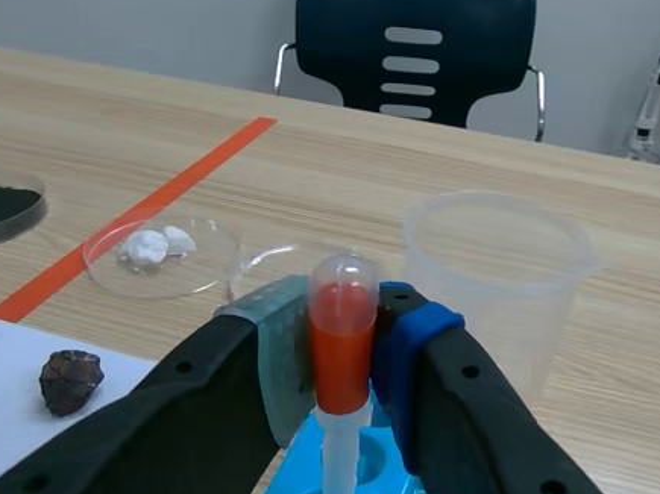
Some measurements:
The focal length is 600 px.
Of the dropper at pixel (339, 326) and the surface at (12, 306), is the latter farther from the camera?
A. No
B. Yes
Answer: B. Yes
